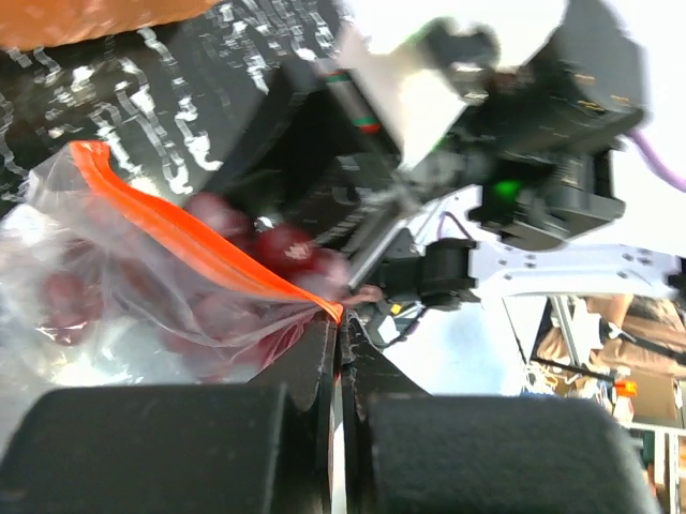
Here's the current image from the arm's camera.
Between pixel [468, 277] and pixel [198, 119], the lens is nearest to pixel [198, 119].
Pixel [585, 136] lies at roughly 7.6 inches from the camera.
Pixel [355, 225] has a depth from the camera of 6.6 inches.
Between pixel [498, 19] and pixel [249, 101], the one closer to the camera is pixel [498, 19].
